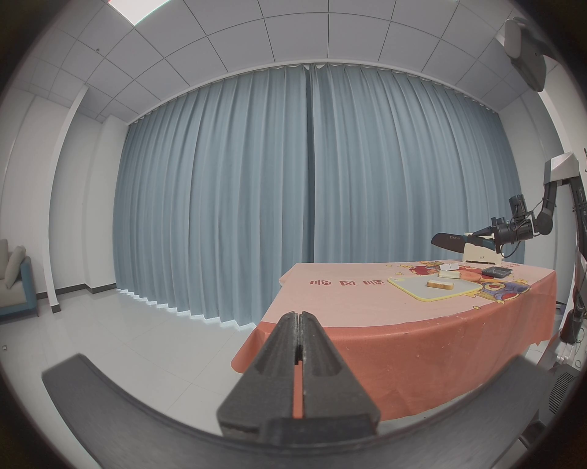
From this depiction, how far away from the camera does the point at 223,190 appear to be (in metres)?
1.372

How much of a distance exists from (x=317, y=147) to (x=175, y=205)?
4.923 feet

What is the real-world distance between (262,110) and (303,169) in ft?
2.620

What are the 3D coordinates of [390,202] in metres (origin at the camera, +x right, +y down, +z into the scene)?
(0.816, -0.256, 1.187)

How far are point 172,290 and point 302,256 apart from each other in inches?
58.37

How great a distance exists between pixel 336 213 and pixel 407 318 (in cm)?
107.5

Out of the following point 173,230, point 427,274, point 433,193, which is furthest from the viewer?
point 173,230

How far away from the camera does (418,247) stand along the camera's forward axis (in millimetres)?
1169

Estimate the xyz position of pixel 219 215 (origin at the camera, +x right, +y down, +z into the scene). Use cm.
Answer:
(-66.3, -16.3, 137.2)

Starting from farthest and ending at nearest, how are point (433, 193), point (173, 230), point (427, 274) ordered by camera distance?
1. point (173, 230)
2. point (433, 193)
3. point (427, 274)

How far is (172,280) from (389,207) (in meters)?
2.231

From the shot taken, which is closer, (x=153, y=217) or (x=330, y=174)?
(x=330, y=174)

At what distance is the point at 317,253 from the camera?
1227 millimetres

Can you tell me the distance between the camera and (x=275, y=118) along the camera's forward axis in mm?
1310

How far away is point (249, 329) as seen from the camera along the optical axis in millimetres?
1334

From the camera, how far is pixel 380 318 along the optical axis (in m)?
0.247

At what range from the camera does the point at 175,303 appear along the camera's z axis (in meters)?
1.445

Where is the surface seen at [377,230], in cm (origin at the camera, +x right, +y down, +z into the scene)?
(70.1, -1.7, 122.6)

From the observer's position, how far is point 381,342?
19.2 cm

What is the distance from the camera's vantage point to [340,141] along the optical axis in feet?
4.014

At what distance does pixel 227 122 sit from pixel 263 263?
145.5cm

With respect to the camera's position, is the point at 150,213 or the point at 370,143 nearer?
the point at 370,143
